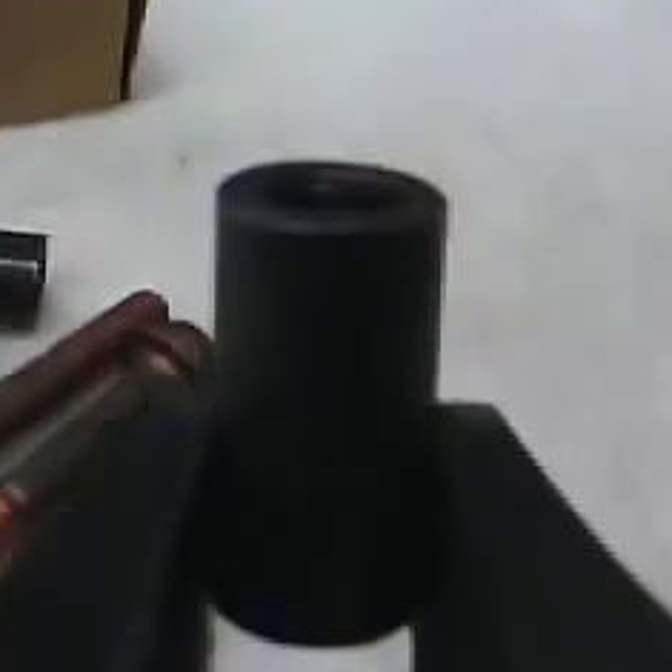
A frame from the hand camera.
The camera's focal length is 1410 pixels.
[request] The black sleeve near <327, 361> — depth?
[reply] Maybe 10.2 centimetres.
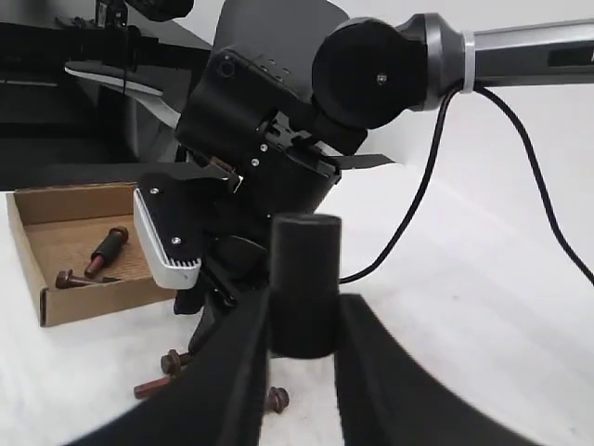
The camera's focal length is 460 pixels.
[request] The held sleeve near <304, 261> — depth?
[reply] Maybe 11.2 centimetres.
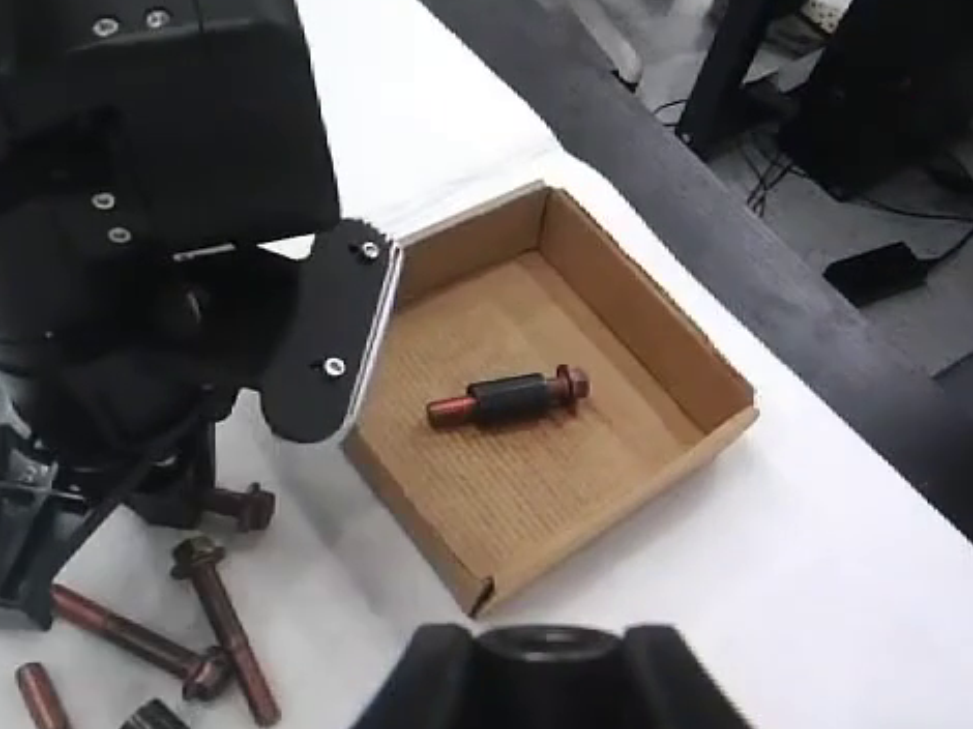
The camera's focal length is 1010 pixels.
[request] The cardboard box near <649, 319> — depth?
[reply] Maybe 47.6 centimetres.
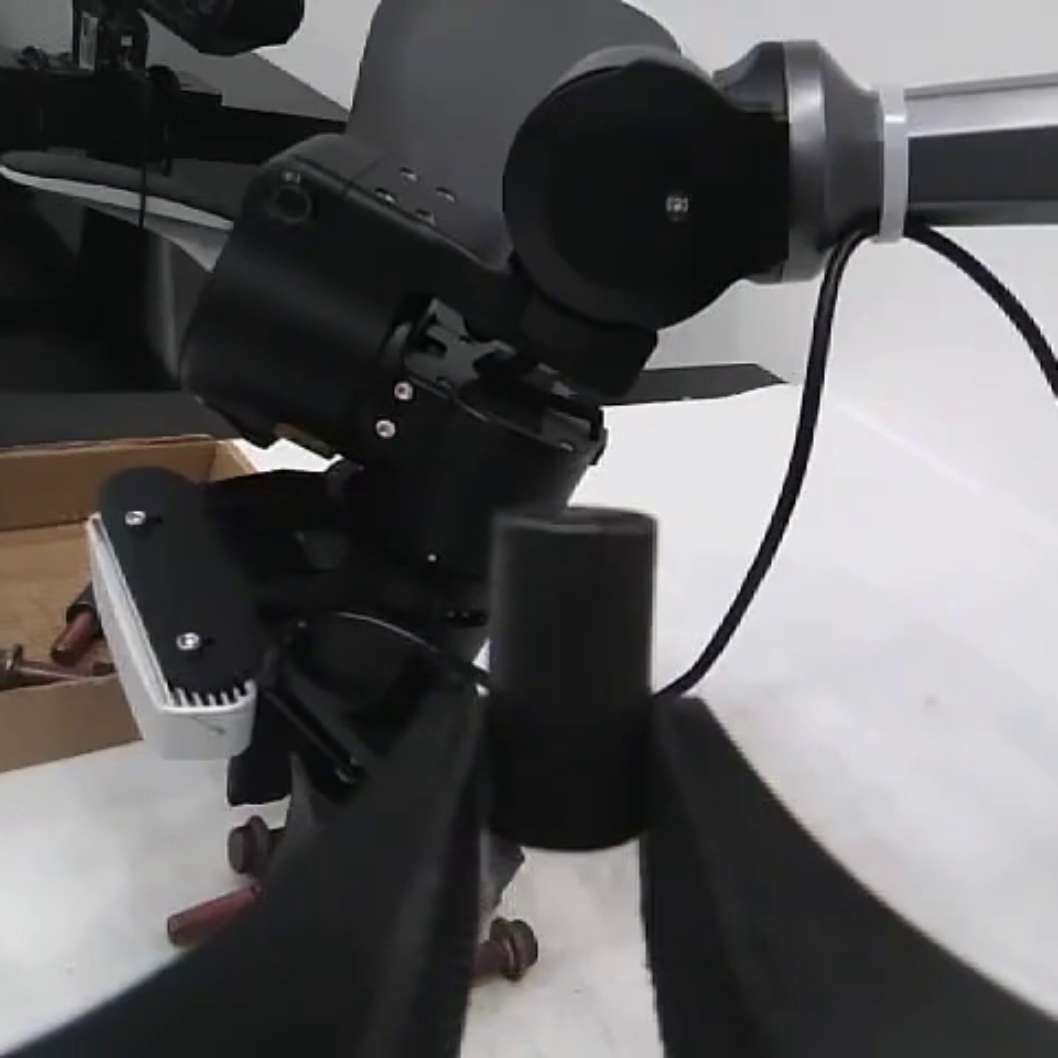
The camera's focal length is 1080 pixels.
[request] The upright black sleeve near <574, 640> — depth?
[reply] Maybe 11.2 centimetres.
